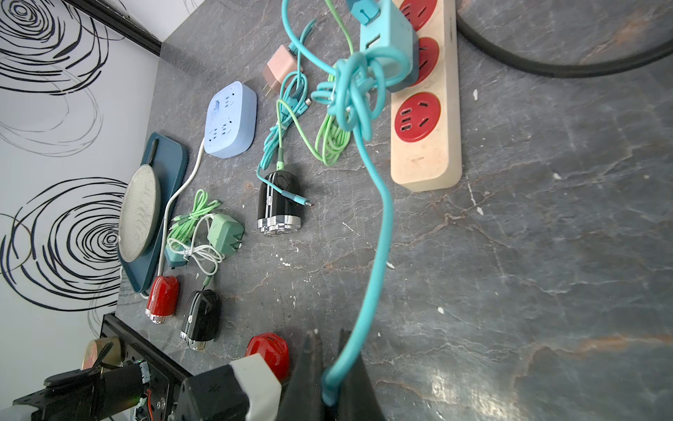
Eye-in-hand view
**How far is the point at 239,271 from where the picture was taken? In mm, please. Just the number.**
331

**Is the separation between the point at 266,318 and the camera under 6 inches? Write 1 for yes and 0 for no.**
0

